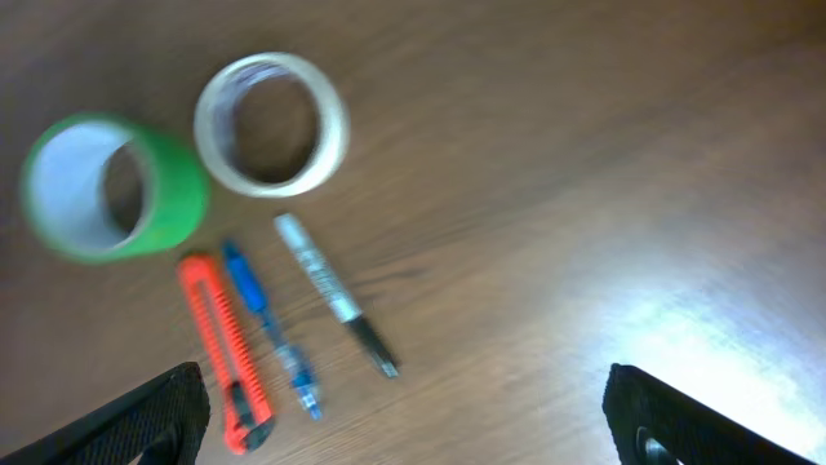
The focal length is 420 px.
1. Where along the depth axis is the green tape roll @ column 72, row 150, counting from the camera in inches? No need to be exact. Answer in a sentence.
Looking through the camera, the green tape roll is about 11 inches away.
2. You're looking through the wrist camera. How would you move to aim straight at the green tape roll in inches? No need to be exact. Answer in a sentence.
Aiming the tool tip at the green tape roll without moving forward requires 9 inches left and 0 inches up.
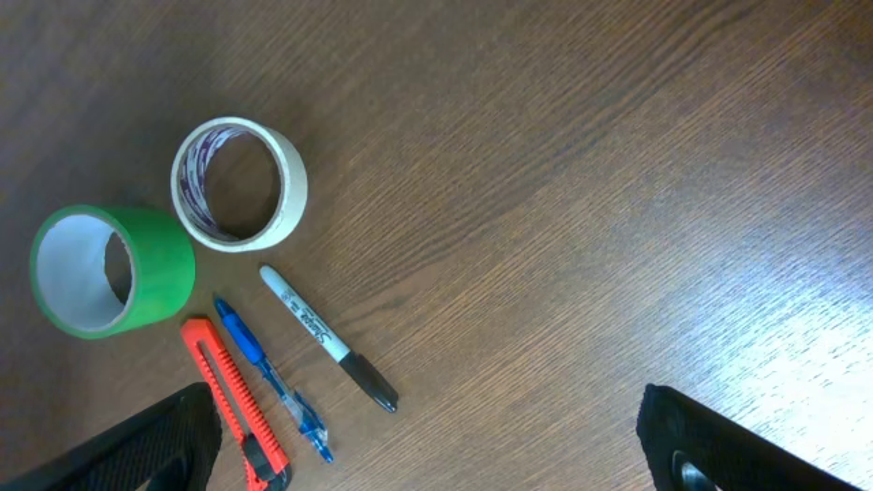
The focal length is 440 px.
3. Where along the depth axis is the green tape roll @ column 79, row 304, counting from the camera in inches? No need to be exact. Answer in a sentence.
Looking through the camera, the green tape roll is about 12 inches away.
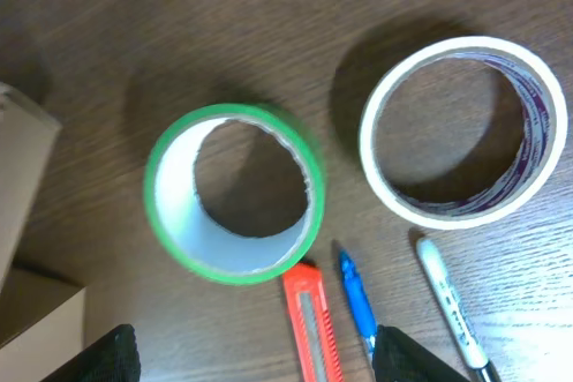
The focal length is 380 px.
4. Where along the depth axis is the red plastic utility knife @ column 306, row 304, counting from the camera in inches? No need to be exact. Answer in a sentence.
Looking through the camera, the red plastic utility knife is about 9 inches away.
